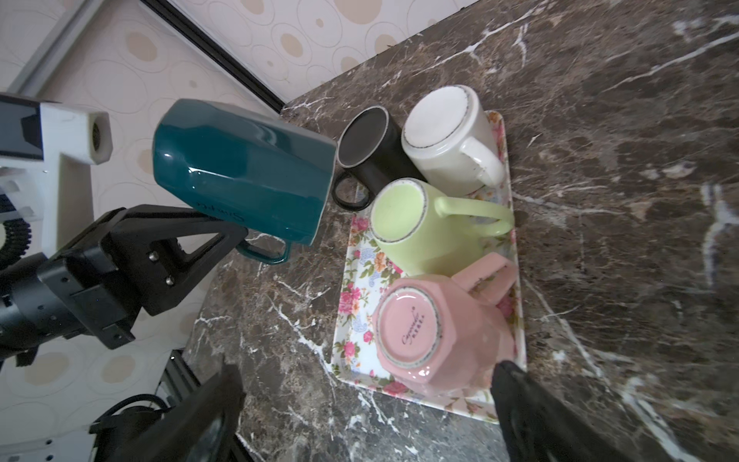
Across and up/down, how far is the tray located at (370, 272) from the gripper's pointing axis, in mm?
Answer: 1mm right, then 114mm down
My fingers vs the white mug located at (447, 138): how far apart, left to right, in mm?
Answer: 71mm right
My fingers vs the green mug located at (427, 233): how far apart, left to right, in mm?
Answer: 45mm right
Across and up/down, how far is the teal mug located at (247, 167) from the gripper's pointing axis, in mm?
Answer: 78mm left, then 47mm up
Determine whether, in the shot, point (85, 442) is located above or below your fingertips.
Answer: Below
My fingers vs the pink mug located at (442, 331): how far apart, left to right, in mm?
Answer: 43mm right
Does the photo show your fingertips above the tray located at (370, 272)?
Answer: No
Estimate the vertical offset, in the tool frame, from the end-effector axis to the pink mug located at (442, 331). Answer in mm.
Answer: 30mm down
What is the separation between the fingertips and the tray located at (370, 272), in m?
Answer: About 0.251m
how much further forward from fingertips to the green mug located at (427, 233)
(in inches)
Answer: About 4.6in
